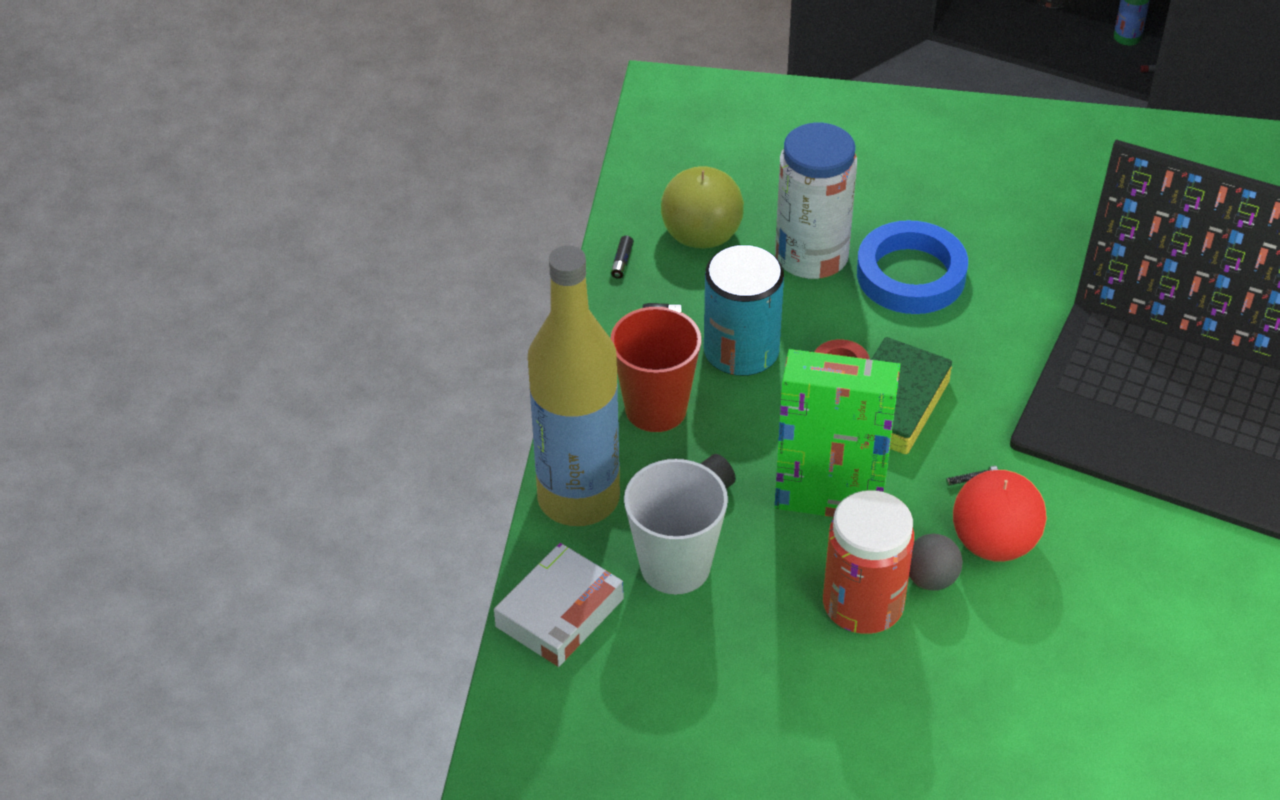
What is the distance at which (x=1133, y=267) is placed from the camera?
1.992m

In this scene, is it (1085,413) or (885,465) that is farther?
(1085,413)

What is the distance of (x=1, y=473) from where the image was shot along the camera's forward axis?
9.507ft

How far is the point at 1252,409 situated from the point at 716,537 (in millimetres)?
548

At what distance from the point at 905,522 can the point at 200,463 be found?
145.2cm

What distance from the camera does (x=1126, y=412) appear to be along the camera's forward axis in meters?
1.945

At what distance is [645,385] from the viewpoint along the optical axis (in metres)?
1.889

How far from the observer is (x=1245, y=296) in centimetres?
195.6

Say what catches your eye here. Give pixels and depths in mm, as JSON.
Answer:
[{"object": "battery", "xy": [622, 257], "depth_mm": 2088}, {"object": "box", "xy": [559, 604], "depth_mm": 1782}]

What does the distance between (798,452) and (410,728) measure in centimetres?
97.1

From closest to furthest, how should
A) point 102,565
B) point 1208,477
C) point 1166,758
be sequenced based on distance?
point 1166,758 → point 1208,477 → point 102,565

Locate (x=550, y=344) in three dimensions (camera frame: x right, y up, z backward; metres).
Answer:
(-0.075, 0.046, -1.726)

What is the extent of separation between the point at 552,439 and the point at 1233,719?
0.622m

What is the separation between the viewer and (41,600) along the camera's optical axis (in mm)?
2749

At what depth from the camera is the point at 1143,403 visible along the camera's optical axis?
1.951m

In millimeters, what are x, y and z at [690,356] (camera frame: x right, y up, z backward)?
(46, 40, -1882)

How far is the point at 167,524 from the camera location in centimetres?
283.4

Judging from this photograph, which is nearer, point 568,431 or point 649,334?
point 568,431
